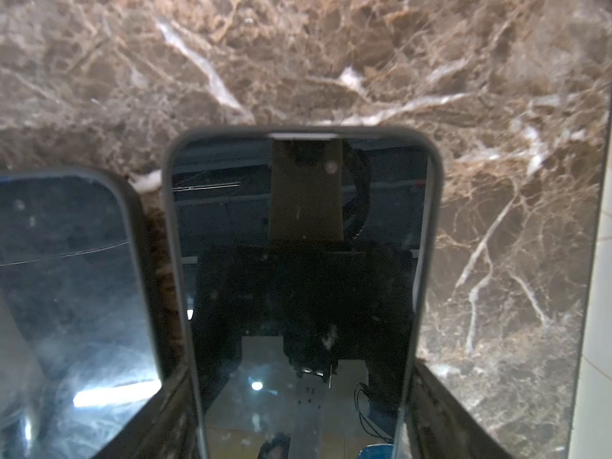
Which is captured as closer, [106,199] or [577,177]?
[106,199]

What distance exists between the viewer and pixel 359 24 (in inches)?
3.54

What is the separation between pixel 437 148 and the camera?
10.4 cm

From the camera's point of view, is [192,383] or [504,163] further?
[504,163]

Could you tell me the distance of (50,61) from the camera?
0.076 m

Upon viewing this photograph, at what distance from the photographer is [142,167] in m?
0.085

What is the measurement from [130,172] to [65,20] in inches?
1.71

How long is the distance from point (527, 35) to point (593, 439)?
0.708 ft

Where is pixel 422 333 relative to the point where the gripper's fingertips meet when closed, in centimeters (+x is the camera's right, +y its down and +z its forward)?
(5.6, -0.5, 2.5)

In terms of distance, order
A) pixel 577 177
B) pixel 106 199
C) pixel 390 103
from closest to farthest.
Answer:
pixel 106 199 < pixel 390 103 < pixel 577 177

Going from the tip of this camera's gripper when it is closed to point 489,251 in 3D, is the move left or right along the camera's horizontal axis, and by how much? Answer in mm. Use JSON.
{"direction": "right", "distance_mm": 85}

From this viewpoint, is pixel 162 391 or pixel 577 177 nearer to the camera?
pixel 162 391

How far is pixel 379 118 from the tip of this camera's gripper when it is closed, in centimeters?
9.4

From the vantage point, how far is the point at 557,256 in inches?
4.94

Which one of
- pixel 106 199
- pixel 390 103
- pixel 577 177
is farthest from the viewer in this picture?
pixel 577 177

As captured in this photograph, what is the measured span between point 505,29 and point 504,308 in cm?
11.2

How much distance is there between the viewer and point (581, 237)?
0.126 metres

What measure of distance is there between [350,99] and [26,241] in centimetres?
11.0

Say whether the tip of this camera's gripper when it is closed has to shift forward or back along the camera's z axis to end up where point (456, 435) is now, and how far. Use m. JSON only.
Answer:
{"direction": "back", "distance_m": 0.032}

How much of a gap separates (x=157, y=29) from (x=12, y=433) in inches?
5.18

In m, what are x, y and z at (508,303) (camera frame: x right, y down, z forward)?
(0.097, 0.033, 0.125)

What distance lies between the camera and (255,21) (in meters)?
0.084

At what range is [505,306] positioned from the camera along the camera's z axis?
12.5 cm

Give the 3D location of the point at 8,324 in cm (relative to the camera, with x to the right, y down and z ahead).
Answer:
(-9.1, 2.7, 7.7)

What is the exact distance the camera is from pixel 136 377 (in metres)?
0.087

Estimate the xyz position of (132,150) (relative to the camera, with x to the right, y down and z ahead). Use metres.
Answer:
(-0.057, -0.025, 0.084)
